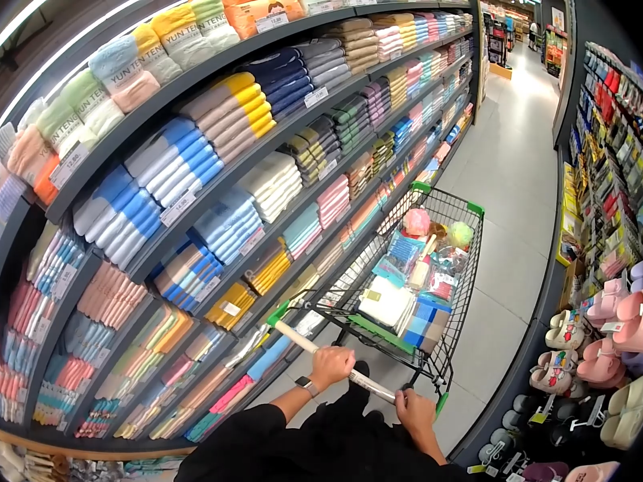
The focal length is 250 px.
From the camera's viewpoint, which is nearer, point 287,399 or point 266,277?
point 287,399

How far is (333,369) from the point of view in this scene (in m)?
0.521

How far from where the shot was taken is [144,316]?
0.571 meters

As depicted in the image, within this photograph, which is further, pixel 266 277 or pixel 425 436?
pixel 266 277

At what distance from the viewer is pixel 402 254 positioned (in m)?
1.075

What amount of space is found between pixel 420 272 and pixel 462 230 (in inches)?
12.09

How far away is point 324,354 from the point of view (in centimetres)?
56.3

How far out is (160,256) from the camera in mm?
572

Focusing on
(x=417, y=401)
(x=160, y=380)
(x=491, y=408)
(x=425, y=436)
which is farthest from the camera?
(x=491, y=408)

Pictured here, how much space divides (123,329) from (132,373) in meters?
0.277

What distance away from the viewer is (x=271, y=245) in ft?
2.870

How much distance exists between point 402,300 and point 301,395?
697mm

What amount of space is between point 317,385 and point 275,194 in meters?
0.586

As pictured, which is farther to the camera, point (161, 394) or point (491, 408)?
point (491, 408)

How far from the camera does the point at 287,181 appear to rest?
81.1cm

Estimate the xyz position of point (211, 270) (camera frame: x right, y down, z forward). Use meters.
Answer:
(-0.344, 0.091, 0.717)

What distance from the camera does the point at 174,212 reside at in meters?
0.529

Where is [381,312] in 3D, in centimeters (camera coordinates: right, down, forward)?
(26.7, 31.0, 103.0)

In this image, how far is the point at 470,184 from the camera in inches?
77.79

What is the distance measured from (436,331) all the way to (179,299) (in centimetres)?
94.8

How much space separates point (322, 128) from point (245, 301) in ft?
2.391

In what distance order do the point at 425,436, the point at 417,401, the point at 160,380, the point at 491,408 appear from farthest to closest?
the point at 491,408
the point at 160,380
the point at 417,401
the point at 425,436

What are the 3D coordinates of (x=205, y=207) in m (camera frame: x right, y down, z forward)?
(-0.314, -0.094, 0.616)
